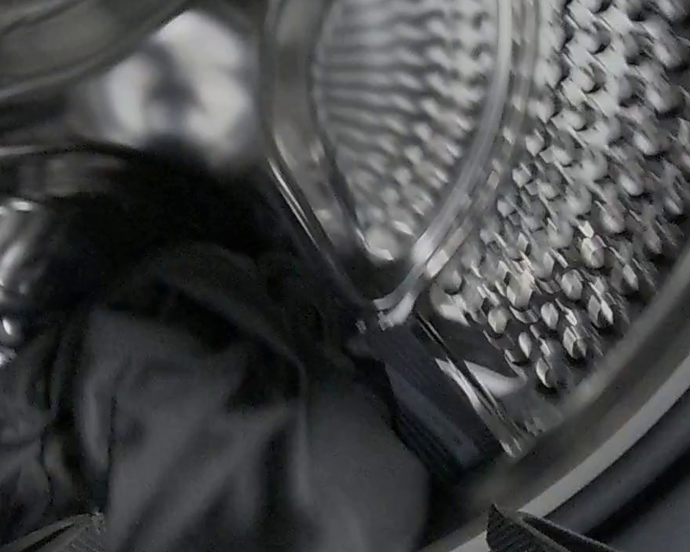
Input: Depth of pixel (393, 527) from the viewer? Tell me briefly.
Output: Pixel (393, 527) is at a depth of 13.9 cm.
Input: Between pixel (63, 99) and pixel (348, 531), which is nearer the lens? Tell me briefly.
Output: Pixel (348, 531) and pixel (63, 99) differ in depth, and the closer of them is pixel (348, 531).
Input: how far away is pixel (615, 452) from the camera in this shot
Tell me briefly.
Output: From the lens, pixel (615, 452) is about 13.2 cm away.
Input: How far into the scene is pixel (82, 35), counting from the camera? Tell me briefly.
Output: The camera is separated from pixel (82, 35) by 15.5 cm.
Input: Camera distance of pixel (137, 64)? Tell me briefly.
Output: Relative to the camera, pixel (137, 64) sits at a depth of 17.5 cm.
